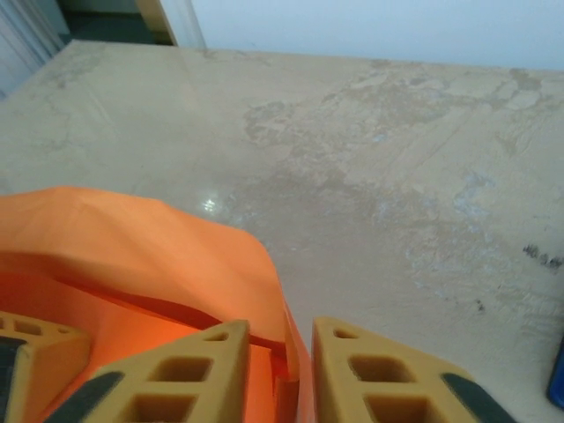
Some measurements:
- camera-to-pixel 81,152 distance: 18.7in
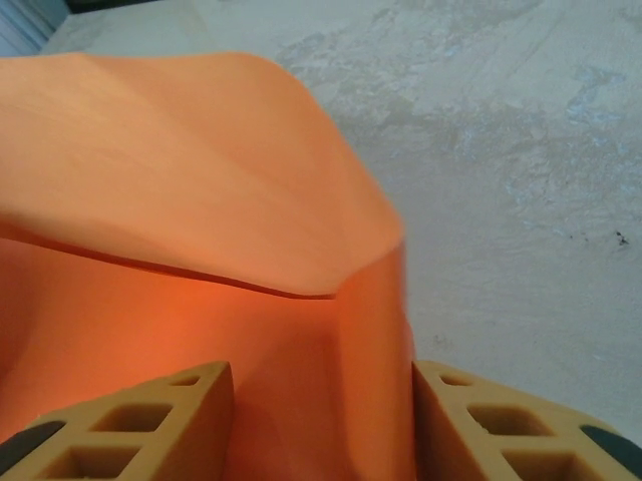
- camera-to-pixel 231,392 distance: 3.7in
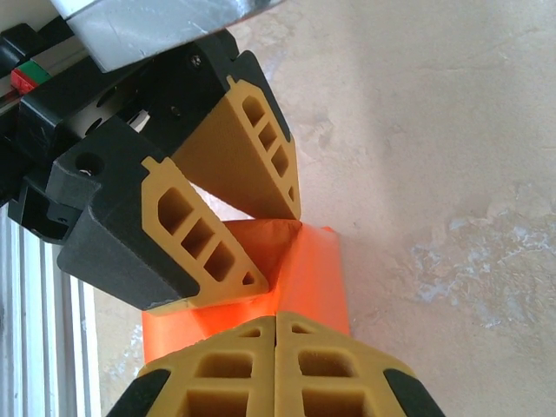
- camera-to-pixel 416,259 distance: 9.8in
